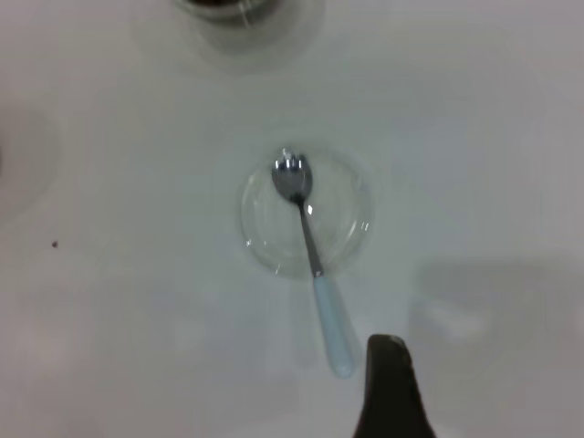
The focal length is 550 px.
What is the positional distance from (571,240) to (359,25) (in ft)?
0.63

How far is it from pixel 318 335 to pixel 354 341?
0.02 meters

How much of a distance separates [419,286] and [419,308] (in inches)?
0.52

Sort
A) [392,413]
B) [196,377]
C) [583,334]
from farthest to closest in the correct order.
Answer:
[196,377] → [583,334] → [392,413]

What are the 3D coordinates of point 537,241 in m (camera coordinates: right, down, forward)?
(0.149, 0.010, 0.333)

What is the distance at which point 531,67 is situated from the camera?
1.154ft

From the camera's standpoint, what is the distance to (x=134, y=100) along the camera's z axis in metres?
0.39

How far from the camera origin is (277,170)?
0.37 m

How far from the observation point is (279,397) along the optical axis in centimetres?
34.4

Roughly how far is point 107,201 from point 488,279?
25.3 cm

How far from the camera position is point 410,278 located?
342mm

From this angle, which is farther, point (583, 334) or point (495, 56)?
point (495, 56)

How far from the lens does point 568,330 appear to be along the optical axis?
12.70 inches

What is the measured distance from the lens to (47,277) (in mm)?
380

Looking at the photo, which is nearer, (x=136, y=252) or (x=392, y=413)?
(x=392, y=413)

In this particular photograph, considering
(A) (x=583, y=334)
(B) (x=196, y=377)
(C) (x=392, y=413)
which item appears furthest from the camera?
(B) (x=196, y=377)

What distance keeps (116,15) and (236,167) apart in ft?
0.49

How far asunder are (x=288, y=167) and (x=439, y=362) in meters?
0.15

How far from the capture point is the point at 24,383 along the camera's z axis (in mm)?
372

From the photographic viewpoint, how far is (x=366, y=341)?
0.34 metres

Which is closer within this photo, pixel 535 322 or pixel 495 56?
pixel 535 322

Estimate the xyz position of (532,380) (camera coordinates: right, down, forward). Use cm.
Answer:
(14.1, 9.0, 32.2)

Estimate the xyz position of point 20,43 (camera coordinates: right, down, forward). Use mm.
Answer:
(-197, -134, 415)
